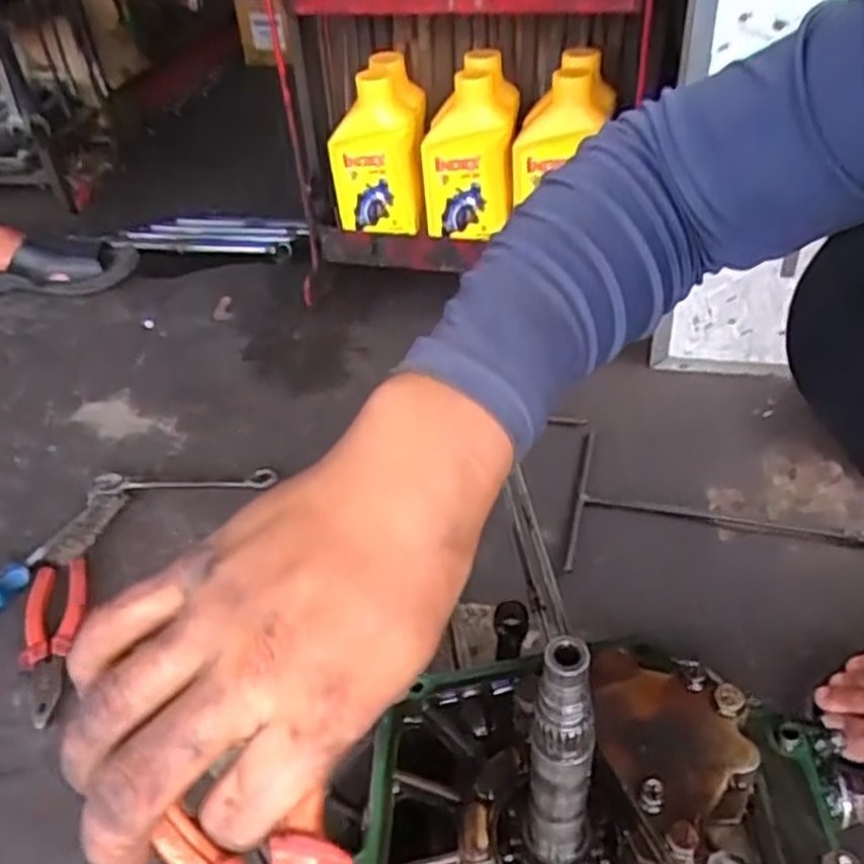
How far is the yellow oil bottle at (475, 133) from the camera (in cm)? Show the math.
Opposite edges: (475, 50), (460, 240)
Real span parallel to the image plane ≈ 22.9 cm
Apparent span = sqrt((475 - 460)^2 + (240 - 50)^2) = 191 px
Focal length ≈ 790 px
Depth = focal length * real span / apparent span = 790 * 22.9 / 191 = 94.7 cm
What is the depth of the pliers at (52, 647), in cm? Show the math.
Opposite edges: (82, 556), (38, 730)
Real span parallel to the image plane ≈ 16.5 cm
Apparent span = sqrt((82 - 38)^2 + (730 - 556)^2) = 179 px
Depth = focal length * real span / apparent span = 790 * 16.5 / 179 = 72.8 cm
